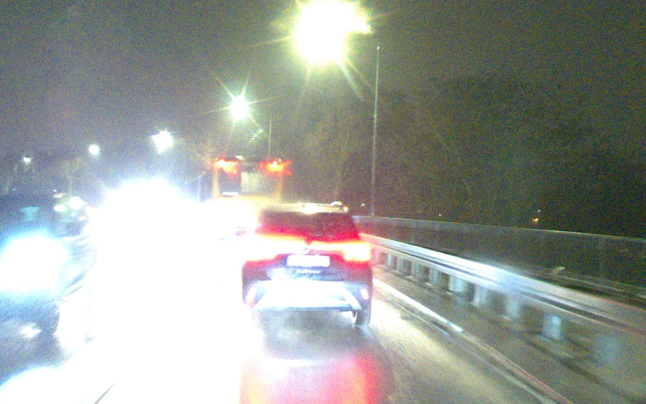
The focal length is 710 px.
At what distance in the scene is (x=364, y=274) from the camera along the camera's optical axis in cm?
826

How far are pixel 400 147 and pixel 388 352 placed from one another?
2655 centimetres

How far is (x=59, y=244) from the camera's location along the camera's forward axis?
9073mm

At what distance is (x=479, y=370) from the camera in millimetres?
6683

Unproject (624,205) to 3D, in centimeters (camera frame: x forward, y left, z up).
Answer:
(3225, -1374, -15)

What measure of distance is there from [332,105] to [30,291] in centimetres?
3109

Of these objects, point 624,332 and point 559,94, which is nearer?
point 624,332

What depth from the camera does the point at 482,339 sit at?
26.0 feet

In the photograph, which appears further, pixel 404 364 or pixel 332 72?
pixel 332 72

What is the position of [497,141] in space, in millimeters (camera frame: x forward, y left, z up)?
(31119, -7653, 2522)

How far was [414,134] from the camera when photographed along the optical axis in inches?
1482

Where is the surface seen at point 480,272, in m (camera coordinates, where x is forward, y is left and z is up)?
(9.86, -2.19, -0.93)

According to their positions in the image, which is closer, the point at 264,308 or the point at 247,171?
the point at 264,308

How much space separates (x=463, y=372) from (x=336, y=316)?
6.42ft

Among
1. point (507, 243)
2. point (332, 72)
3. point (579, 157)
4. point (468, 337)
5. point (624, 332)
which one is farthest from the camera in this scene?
point (332, 72)

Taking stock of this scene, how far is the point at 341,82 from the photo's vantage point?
3868 centimetres

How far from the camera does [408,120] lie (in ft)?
136

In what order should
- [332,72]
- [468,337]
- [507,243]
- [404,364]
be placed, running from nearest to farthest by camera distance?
[404,364], [468,337], [507,243], [332,72]

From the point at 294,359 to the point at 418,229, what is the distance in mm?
17693

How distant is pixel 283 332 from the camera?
776 centimetres

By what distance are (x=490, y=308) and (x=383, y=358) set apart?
2823 mm

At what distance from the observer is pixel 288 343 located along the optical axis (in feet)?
25.6

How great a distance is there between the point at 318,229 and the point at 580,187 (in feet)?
81.3
